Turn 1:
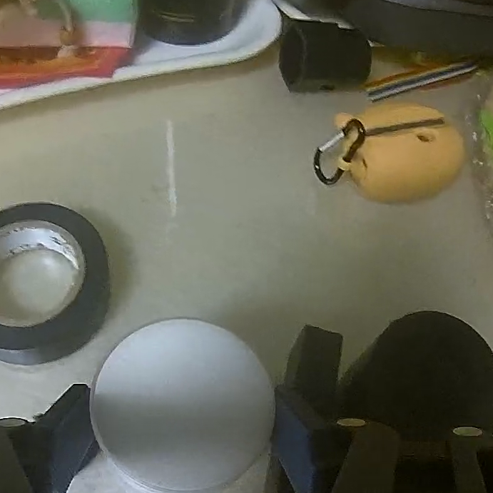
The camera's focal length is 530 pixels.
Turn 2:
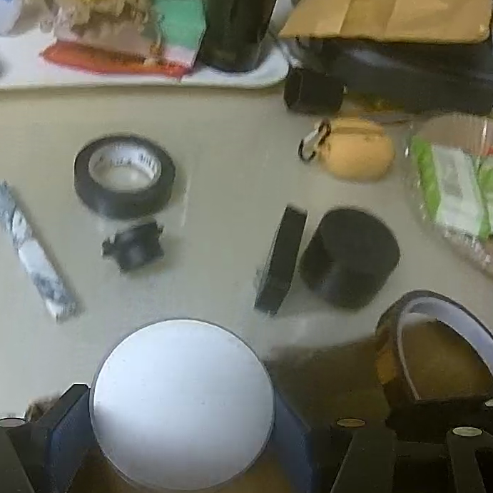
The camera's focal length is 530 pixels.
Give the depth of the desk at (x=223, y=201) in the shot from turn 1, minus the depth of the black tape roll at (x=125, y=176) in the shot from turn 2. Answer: -12.6 cm
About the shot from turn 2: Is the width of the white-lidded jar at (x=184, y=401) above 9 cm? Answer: no
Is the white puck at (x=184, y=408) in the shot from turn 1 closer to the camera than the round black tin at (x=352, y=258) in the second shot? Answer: yes
